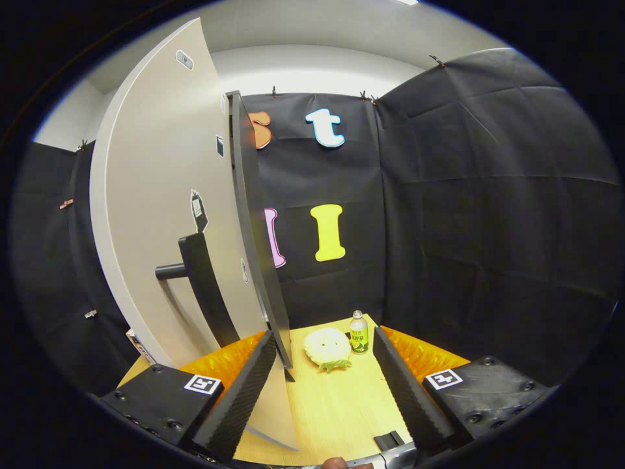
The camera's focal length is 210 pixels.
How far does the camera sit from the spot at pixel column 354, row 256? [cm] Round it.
approximately 108cm
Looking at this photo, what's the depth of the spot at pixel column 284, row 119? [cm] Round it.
approximately 92cm
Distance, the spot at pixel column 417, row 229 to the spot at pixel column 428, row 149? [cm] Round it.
approximately 42cm
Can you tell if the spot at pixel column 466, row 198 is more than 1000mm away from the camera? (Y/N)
N
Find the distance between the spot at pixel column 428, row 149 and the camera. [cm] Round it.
approximately 74cm
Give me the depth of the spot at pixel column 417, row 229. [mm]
approximately 906mm
